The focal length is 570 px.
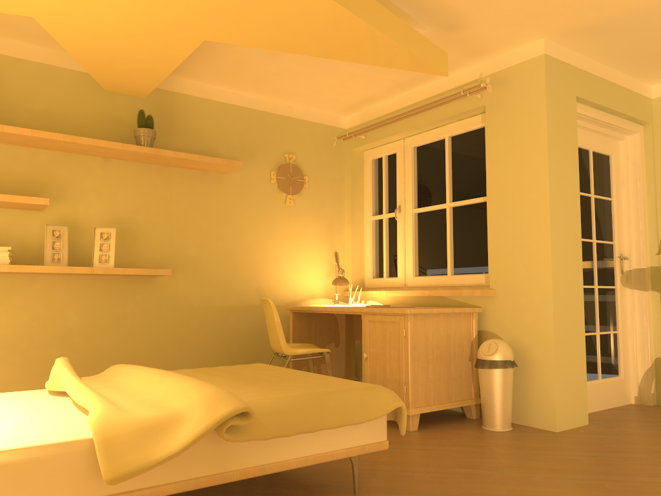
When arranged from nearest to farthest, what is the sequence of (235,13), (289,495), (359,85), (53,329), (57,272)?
1. (289,495)
2. (235,13)
3. (57,272)
4. (53,329)
5. (359,85)

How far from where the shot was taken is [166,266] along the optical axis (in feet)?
13.4

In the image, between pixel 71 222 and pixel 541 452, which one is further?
pixel 71 222

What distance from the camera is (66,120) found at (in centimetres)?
376

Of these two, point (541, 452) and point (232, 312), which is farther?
point (232, 312)

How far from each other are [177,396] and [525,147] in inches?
105

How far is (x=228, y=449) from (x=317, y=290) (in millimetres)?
2943

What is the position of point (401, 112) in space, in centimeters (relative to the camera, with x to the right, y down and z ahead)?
(57, -108, 459)

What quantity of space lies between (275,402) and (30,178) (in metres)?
2.51

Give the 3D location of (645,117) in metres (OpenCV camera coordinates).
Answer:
(2.36, -0.98, 4.29)

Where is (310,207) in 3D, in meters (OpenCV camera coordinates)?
(-0.17, -0.34, 4.87)

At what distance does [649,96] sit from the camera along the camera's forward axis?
4358mm

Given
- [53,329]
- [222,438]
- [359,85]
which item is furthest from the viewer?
[359,85]

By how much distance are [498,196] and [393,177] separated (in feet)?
4.11

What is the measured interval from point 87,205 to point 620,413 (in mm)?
3867

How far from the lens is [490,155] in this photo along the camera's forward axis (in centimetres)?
386

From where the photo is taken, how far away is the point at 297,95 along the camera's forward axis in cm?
458

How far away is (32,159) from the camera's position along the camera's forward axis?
3629 millimetres

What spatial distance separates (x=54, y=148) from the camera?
3.66 m

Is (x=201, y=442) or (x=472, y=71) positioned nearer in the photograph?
(x=201, y=442)

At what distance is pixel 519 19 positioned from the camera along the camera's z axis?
10.9 feet

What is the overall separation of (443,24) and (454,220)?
146 cm

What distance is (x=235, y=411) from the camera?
181 centimetres
